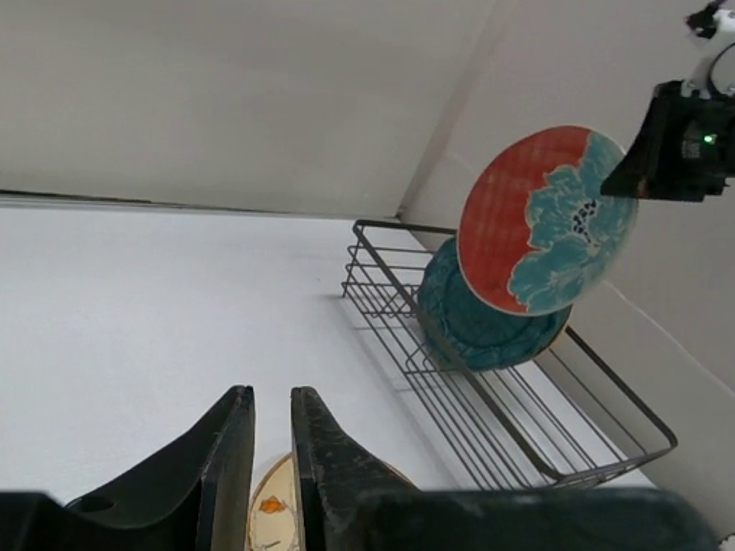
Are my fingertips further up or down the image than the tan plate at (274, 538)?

In the image, the fingertips appear further up.

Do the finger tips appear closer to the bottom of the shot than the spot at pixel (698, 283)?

Yes.

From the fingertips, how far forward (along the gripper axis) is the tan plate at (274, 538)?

That'd be 8.3 cm.

